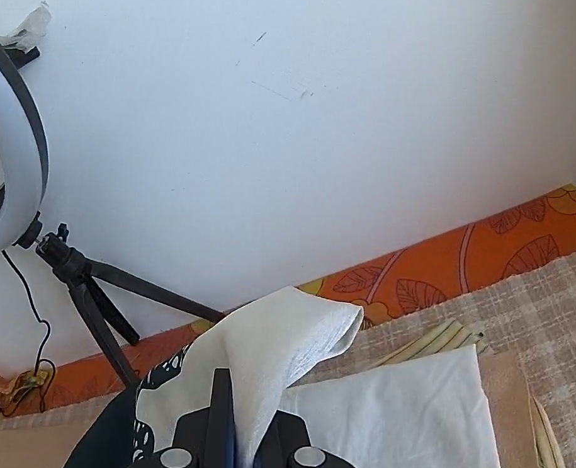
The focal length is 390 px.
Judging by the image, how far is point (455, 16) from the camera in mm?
255

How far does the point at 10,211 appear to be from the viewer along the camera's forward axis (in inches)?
9.51

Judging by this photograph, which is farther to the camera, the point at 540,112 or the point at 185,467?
the point at 540,112

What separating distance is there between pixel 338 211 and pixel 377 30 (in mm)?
168

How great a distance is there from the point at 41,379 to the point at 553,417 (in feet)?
2.134

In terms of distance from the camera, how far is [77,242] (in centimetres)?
35.1

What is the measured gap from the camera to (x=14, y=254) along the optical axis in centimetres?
35.7

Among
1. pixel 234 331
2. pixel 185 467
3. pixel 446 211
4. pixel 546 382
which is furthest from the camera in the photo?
pixel 446 211

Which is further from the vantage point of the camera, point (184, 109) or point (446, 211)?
point (446, 211)

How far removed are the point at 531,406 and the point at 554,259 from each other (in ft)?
0.464

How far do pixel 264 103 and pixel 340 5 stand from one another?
0.100 m

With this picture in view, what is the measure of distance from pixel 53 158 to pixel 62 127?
0.109ft

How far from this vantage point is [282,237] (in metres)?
0.374

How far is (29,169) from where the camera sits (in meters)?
0.221

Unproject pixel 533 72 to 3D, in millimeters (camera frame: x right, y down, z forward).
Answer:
(228, -153, 281)

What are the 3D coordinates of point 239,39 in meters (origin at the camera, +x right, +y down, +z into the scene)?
(-0.031, -0.145, 0.262)

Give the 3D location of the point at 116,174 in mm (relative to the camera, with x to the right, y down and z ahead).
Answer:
(-148, -55, 317)

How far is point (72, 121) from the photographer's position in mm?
281

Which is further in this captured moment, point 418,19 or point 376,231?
point 376,231

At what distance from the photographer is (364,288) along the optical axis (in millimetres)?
378

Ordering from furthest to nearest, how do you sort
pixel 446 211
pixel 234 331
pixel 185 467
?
pixel 446 211 → pixel 234 331 → pixel 185 467

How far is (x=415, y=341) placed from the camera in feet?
0.966

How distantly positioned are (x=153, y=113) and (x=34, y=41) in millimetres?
116
